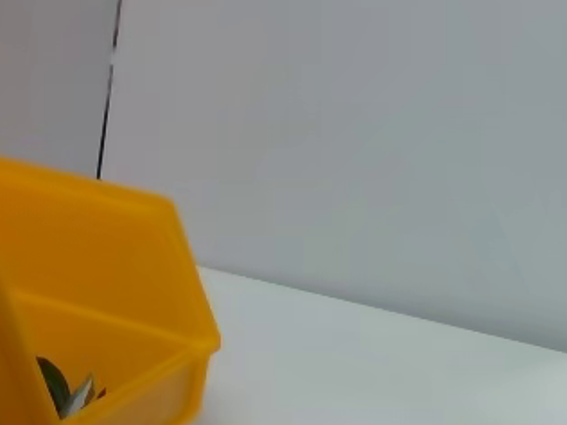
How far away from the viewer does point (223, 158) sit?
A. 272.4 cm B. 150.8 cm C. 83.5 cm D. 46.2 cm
C
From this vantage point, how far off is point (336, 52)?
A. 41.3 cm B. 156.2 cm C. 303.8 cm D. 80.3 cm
D
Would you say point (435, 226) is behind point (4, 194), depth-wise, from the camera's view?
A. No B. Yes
B
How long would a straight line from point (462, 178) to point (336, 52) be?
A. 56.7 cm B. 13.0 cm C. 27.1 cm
B
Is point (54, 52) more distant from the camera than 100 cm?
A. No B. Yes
A
